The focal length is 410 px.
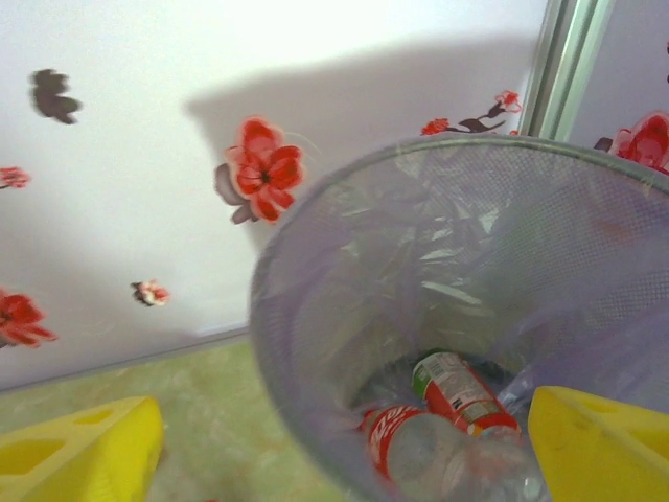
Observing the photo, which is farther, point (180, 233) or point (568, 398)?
point (180, 233)

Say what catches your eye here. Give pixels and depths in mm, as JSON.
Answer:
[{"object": "bin", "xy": [314, 314], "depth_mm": 278}]

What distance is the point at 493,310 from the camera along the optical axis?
390mm

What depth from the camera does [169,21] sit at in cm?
29.3

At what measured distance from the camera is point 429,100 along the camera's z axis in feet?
1.236

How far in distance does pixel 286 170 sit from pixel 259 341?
23.9 centimetres

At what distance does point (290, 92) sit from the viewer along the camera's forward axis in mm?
346

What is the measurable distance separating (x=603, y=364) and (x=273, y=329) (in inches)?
9.65

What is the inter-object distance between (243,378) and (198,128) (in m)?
0.292

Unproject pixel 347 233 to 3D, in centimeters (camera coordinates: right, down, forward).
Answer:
(0.7, -1.3, 29.1)

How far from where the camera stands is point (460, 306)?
1.320 ft

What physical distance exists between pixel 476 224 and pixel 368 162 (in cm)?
11.2

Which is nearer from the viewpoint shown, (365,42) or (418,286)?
(365,42)

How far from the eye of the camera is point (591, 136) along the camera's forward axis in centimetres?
37.0

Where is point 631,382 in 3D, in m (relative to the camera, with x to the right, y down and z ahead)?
(0.197, 0.087, 0.269)

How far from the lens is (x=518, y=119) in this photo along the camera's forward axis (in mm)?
411

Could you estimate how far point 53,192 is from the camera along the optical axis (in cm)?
36.3

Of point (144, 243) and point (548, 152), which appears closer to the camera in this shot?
point (548, 152)
